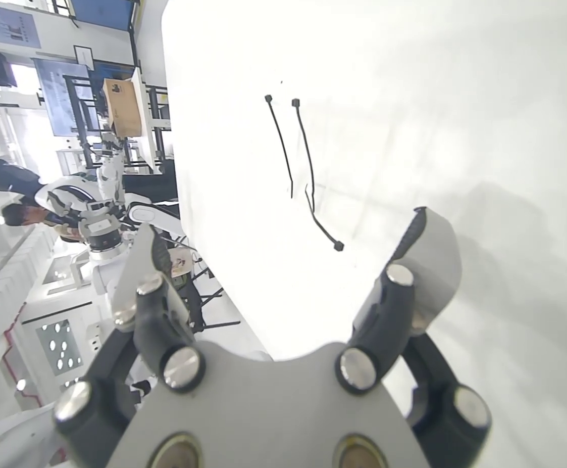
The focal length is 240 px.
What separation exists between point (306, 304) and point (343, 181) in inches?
5.40

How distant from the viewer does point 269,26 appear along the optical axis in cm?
19.9

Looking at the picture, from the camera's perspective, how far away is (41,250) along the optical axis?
14.506ft

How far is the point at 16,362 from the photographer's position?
13.186 ft

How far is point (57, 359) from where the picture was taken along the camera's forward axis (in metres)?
4.44

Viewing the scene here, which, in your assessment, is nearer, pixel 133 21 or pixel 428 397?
pixel 428 397

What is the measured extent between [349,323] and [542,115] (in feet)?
0.57

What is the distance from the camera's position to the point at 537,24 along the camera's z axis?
0.265 ft

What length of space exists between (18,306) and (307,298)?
6.11 metres

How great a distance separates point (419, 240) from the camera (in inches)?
3.39

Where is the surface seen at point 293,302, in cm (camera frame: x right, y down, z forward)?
(1.2, 7.6, 26.9)

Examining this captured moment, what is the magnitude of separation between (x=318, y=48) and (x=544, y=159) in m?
0.15

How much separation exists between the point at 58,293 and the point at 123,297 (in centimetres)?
614.2

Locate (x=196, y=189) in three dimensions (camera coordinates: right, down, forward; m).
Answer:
(-0.201, -0.107, 0.519)

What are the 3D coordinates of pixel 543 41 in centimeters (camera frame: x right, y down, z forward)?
(9.9, -7.4, 8.1)

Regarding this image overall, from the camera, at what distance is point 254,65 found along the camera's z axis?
233 mm

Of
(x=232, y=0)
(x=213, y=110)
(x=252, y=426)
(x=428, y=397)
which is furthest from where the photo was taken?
(x=213, y=110)

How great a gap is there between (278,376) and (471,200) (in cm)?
12.1

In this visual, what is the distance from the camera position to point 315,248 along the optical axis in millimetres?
217

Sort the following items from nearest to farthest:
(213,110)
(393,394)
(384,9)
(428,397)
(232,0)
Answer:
(428,397) < (384,9) < (393,394) < (232,0) < (213,110)

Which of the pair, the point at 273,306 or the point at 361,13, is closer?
the point at 361,13

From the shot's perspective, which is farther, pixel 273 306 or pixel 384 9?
pixel 273 306

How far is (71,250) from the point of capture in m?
4.71
